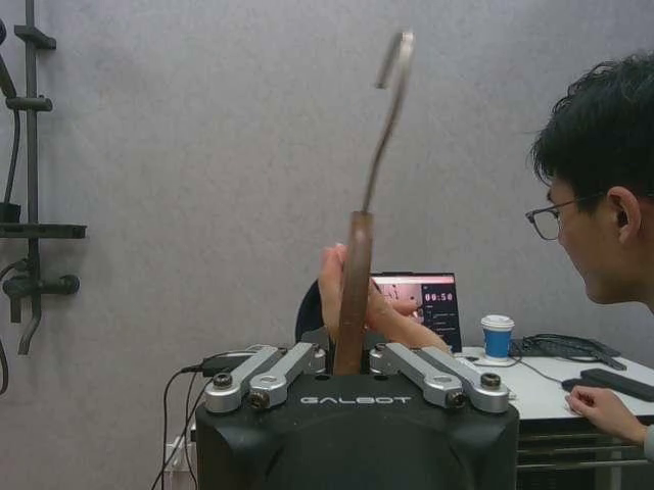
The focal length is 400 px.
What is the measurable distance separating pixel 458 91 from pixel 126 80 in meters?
1.037

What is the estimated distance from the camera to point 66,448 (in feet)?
4.037

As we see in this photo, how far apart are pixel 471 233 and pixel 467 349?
37.5 cm

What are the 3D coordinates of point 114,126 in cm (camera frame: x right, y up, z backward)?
(-63.0, 37.0, -120.4)

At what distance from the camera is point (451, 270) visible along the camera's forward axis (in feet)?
4.306

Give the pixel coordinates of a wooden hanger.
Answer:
(356, 301)

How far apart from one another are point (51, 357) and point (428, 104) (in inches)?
55.90

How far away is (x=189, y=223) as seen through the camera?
1.236 metres

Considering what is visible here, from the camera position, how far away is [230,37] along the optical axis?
1222 millimetres

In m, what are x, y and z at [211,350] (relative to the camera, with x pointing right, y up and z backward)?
(-0.352, -0.323, -1.256)

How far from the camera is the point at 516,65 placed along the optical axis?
4.273 ft

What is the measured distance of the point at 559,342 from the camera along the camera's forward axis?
1.253 metres

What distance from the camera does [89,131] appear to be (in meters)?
1.199

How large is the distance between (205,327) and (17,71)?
3.085ft

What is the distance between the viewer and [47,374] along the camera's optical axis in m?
1.216
